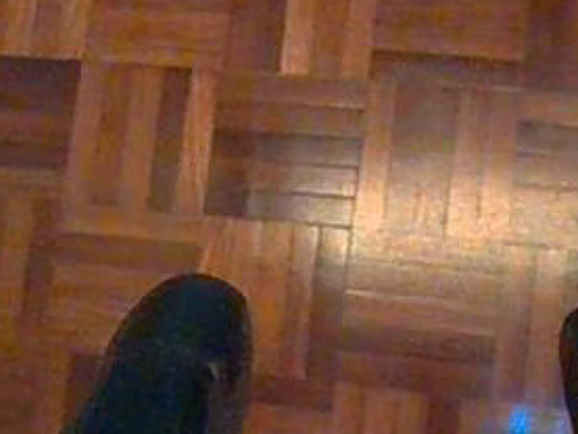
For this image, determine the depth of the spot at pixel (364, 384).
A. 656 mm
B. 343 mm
A. 656 mm
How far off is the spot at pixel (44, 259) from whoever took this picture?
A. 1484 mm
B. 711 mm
B. 711 mm
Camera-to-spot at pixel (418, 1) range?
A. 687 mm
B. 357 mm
A. 687 mm
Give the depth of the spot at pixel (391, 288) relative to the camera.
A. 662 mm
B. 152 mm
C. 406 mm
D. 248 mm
A. 662 mm
